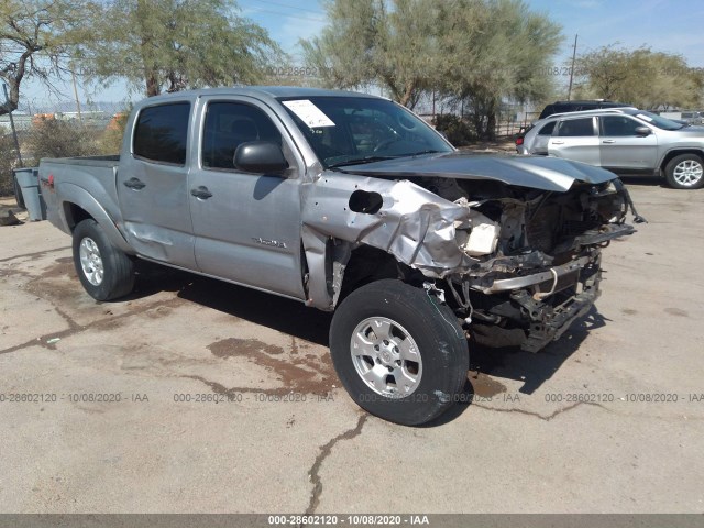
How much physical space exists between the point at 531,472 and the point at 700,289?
13.0 ft

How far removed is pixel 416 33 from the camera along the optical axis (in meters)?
19.1

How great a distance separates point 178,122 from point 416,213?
259 cm

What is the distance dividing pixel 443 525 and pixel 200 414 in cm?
174

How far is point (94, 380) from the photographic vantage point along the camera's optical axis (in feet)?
13.3

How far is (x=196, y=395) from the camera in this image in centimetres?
380

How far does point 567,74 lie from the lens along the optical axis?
121 feet

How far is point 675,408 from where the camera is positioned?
3539mm

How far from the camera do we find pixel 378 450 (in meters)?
3.15

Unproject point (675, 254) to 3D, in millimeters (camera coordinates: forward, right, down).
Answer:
(7117, 4181, -121)

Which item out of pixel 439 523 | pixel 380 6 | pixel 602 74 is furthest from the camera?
pixel 602 74

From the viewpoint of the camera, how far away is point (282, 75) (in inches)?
747

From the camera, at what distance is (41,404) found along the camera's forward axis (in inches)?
147

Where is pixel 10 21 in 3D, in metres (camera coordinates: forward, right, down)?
(11.77, -7.29, -5.17)

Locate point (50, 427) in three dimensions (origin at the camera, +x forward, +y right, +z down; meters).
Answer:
(3.47, -1.90, 1.03)

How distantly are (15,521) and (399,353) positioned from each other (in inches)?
83.8

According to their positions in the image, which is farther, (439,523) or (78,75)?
(78,75)

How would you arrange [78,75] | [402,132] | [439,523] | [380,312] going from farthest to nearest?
1. [78,75]
2. [402,132]
3. [380,312]
4. [439,523]

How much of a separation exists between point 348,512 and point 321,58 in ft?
64.0

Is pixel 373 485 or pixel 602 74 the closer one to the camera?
pixel 373 485

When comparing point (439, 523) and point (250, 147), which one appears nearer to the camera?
point (439, 523)

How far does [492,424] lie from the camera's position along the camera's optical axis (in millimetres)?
3389

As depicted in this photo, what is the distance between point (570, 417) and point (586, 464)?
0.47 metres
